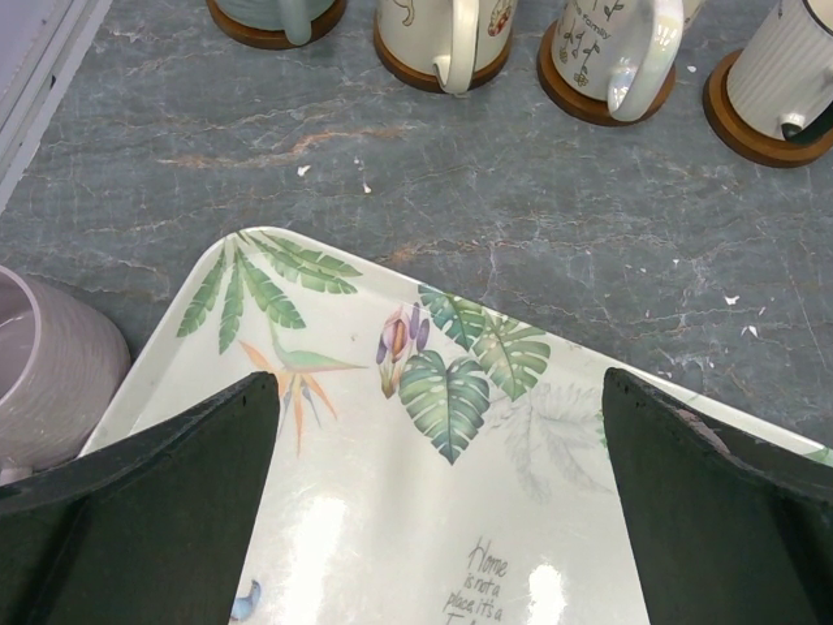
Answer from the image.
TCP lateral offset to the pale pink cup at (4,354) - left by 26.0 cm
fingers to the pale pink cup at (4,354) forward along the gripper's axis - 11.4 cm
